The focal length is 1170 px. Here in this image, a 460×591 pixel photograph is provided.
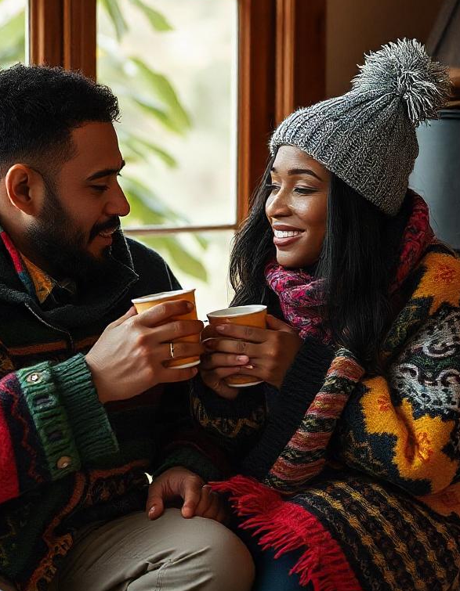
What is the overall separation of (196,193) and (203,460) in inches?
57.8

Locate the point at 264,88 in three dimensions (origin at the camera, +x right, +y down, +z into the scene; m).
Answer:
(0.10, -0.60, 3.39)

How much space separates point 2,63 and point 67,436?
1520 mm

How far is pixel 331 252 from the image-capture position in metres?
2.02

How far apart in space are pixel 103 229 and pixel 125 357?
370mm

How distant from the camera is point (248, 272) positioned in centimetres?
221

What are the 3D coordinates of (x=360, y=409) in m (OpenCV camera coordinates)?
(0.21, 0.18, 1.87)

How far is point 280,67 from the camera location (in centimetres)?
339

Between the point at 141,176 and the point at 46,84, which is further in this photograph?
the point at 141,176

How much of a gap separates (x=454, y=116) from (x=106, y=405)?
5.10 feet

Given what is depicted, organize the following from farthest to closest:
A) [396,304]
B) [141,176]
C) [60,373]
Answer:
[141,176] → [396,304] → [60,373]

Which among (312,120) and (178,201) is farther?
(178,201)

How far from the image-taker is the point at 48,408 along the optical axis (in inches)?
64.0

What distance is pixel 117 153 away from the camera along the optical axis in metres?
2.00

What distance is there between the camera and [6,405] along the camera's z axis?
1.63 meters

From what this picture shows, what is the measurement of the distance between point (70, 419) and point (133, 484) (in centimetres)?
34

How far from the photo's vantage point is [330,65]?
349 cm

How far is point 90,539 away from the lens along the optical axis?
1.85 metres

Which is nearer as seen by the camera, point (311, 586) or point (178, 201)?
point (311, 586)

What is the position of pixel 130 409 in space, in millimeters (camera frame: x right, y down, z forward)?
(-168, 193, 1977)

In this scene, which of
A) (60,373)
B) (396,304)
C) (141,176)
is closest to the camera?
(60,373)

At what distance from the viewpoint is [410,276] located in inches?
79.4

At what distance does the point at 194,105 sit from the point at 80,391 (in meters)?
1.76
